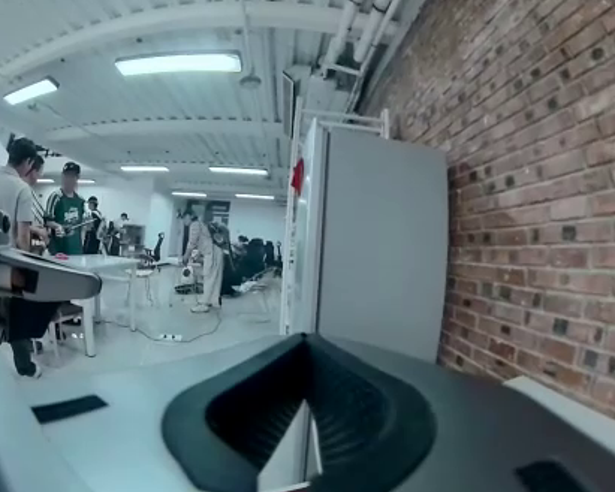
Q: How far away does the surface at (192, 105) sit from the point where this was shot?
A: About 2592mm from the camera.
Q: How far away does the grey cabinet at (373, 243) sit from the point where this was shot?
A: About 723mm from the camera.
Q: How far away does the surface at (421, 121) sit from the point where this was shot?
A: About 1027mm from the camera.
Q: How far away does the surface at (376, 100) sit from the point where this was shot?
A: About 1644mm from the camera.
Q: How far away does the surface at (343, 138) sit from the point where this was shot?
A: About 703mm from the camera.
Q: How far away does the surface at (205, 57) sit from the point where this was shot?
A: About 1336mm from the camera.
